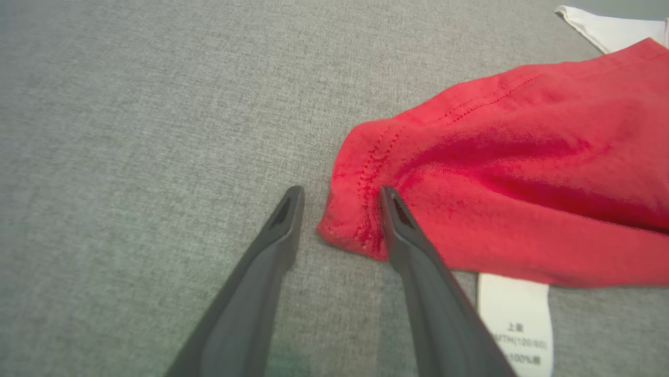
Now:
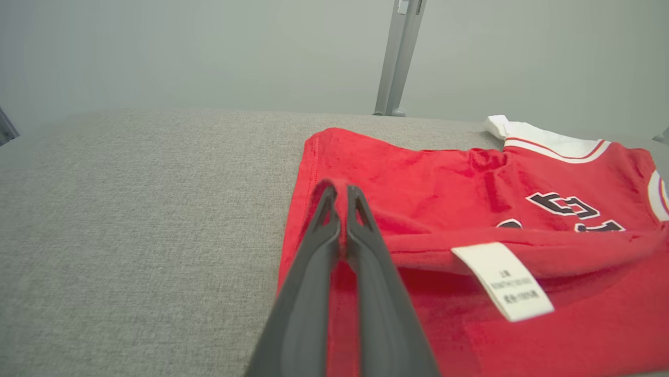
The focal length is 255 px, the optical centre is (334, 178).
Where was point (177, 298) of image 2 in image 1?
[259, 30]
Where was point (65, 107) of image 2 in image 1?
out of view
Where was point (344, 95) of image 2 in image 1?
out of view
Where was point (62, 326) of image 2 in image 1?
[147, 28]
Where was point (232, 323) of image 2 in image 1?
[313, 57]
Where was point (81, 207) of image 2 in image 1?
out of view
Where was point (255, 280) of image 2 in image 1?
[337, 35]
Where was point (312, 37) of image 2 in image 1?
out of view
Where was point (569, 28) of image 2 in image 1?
out of view
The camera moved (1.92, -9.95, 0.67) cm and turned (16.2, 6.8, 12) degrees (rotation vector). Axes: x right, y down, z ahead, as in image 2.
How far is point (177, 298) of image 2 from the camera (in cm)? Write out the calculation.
In image 1: (259, 30)
Lens distortion: small
With the camera's turn undone = (259, 30) rotated by (-16.2, -6.8, -12) degrees = (214, 130)
Parallax in y = 130 - 298 = -168 px
Pixels from centre = 130 - 178 = -48 px
Depth = (focal length × move down - pixels from centre × move ahead) / parallax = (255 × (-9.95) - (-48) × 0.67) / (-168) = (-2537.25 - (-32.16)) / (-168) = -2505.09 / (-168) = 14.9 cm
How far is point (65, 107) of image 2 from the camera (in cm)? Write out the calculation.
In image 1: out of view, so can't triangulate
Estimated depth ≈ 60.4 cm
